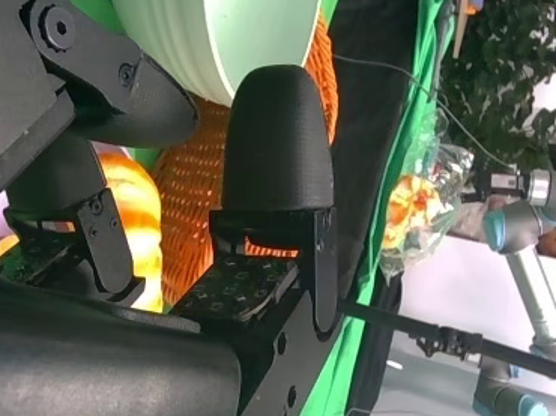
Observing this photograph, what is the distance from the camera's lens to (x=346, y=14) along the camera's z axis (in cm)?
119.1

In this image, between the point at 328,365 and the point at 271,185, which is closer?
the point at 271,185

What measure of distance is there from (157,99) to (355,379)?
1131 mm

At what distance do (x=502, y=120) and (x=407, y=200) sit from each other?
361.4 cm

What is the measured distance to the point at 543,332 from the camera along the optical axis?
5.384 ft

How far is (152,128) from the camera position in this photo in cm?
13.0

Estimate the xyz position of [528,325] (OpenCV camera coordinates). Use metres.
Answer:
(0.820, 0.386, 1.946)

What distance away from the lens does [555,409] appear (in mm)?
1571

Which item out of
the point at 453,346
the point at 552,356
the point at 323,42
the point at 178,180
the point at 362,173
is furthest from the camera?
the point at 552,356

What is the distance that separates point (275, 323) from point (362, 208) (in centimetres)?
90.7

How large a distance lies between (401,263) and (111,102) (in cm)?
106.1

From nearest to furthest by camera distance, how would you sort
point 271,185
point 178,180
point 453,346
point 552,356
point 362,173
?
point 271,185 → point 178,180 → point 453,346 → point 362,173 → point 552,356

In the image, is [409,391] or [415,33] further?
[409,391]

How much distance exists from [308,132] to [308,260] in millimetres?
33

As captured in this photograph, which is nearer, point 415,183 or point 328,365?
point 328,365

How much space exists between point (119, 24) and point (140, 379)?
33.4 centimetres

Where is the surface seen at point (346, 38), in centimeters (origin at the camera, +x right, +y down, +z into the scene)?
(13.4, -33.6, 117.0)

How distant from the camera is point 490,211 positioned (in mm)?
1650

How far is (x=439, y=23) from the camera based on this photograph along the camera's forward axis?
1.204 m

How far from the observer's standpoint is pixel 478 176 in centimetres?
126.1

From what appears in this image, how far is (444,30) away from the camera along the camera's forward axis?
122.0 cm

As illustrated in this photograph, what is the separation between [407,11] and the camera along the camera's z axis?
3.847 ft

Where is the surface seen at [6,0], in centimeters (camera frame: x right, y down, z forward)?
(-4.6, -3.5, 9.6)
